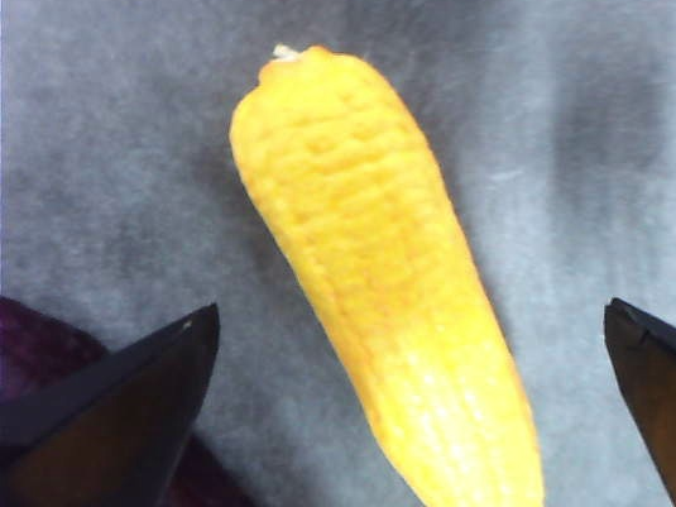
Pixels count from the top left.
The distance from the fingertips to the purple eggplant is 3.5 inches.
